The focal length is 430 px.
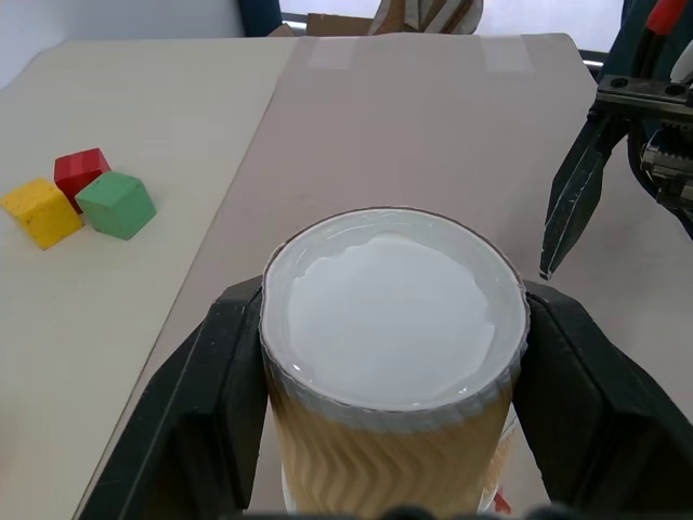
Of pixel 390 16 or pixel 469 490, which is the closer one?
pixel 469 490

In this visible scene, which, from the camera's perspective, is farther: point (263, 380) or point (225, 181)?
point (225, 181)

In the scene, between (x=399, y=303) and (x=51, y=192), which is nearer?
(x=399, y=303)

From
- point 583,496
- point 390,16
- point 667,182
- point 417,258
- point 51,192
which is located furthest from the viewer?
point 390,16

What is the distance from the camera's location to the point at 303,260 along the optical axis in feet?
0.30

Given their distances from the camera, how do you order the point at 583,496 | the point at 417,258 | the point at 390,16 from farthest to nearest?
1. the point at 390,16
2. the point at 417,258
3. the point at 583,496

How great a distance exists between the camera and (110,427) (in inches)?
10.14

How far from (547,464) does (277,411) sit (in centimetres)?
4.9

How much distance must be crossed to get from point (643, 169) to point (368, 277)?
0.555 feet

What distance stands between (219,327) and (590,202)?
15.4 centimetres

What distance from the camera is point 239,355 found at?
0.07m

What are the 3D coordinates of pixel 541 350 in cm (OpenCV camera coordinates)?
(3.5, 1.6, 7.6)

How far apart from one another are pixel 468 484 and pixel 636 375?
0.04m

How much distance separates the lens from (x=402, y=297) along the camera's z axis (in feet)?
0.28

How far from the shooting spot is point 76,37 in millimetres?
761

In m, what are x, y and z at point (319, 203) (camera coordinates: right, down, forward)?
(-0.024, -0.052, 0.390)

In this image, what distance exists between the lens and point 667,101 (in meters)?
0.16

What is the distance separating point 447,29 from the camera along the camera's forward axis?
1.21 meters

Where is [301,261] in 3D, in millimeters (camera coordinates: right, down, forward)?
(-10, 0, 91)

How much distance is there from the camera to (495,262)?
8.8 cm

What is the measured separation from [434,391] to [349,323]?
0.02 metres

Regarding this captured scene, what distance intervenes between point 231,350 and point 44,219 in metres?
0.38

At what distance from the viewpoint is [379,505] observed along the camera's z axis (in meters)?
0.08
